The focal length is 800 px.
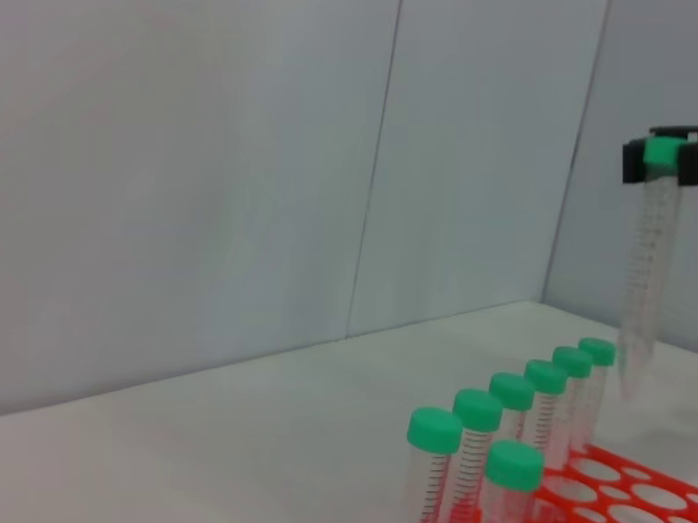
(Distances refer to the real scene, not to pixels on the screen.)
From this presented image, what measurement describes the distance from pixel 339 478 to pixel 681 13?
26.80 inches

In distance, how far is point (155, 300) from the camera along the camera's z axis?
589mm

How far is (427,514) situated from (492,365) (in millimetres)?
445

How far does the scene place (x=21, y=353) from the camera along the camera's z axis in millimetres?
525

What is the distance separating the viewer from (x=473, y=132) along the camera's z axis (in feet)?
2.692

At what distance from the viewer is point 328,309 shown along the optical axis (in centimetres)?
73.2

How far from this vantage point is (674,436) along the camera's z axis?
25.88 inches

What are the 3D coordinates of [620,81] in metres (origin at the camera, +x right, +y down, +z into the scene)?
(0.316, -0.210, 0.945)

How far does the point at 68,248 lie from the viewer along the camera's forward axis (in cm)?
52.9

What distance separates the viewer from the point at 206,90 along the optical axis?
573 mm

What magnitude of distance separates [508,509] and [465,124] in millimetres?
562

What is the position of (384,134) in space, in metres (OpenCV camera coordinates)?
(0.031, -0.114, 0.722)

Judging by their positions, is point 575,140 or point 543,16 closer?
point 543,16

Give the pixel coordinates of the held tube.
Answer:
(643, 275)

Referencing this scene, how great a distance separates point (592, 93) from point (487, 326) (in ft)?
1.051

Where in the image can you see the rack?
(684, 518)

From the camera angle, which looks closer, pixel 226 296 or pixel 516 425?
pixel 516 425

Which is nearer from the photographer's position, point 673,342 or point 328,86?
point 328,86

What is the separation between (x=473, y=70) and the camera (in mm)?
792
